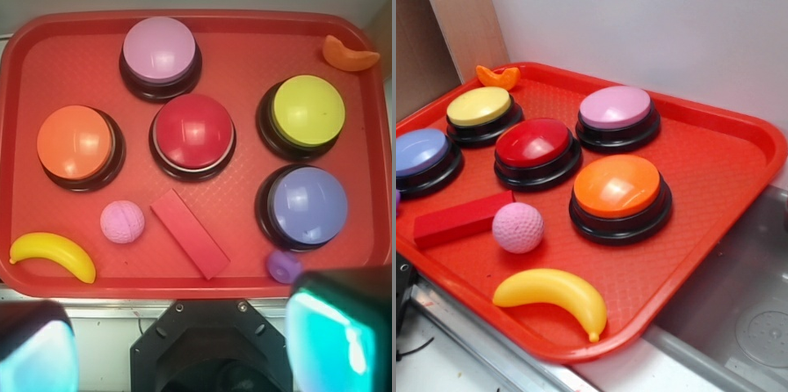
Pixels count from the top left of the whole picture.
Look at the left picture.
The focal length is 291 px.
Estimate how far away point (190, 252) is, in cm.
27.5
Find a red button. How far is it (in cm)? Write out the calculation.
Location: (192, 130)
Endpoints: (151, 135), (234, 135)
Apparent size = 234 - 151 = 83 px
Physical size: about 7.6 cm
Depth = focal length * physical size / apparent size = 291 * 7.6 / 83 = 26.6 cm
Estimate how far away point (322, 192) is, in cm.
25.9
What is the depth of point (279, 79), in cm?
30.4
